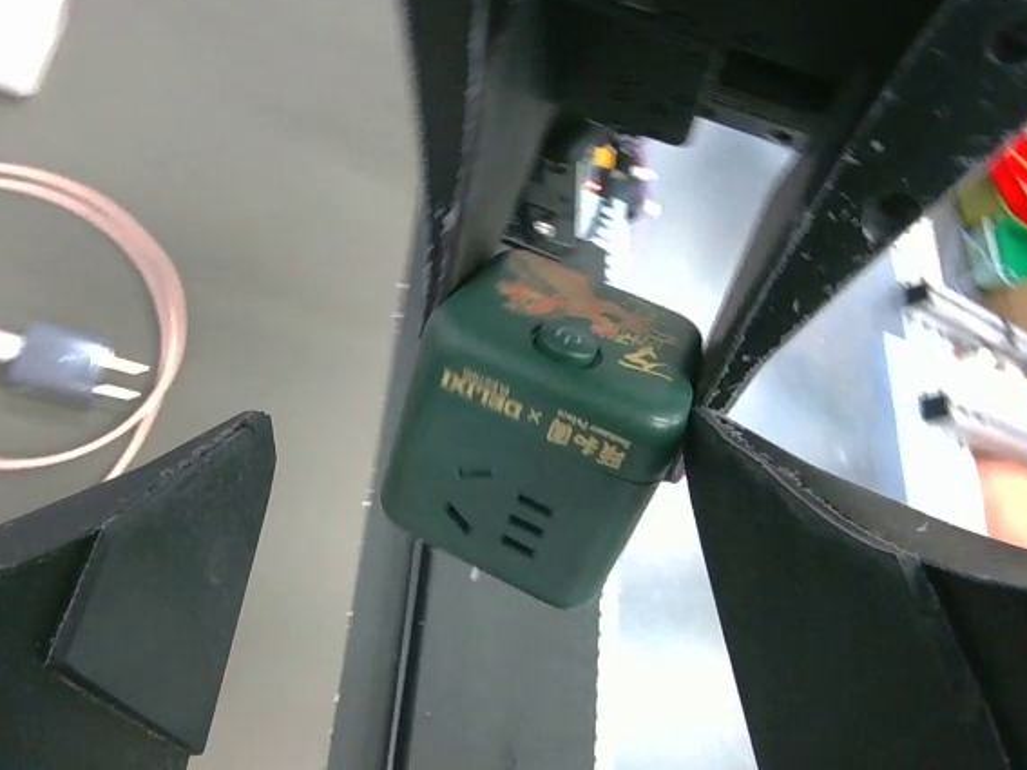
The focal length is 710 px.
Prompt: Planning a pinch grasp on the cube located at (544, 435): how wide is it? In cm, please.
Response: 5.3 cm

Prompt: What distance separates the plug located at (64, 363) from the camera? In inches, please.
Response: 11.6 in

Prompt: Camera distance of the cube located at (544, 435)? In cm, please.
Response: 14.1 cm

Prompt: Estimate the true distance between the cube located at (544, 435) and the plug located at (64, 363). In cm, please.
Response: 24.1 cm

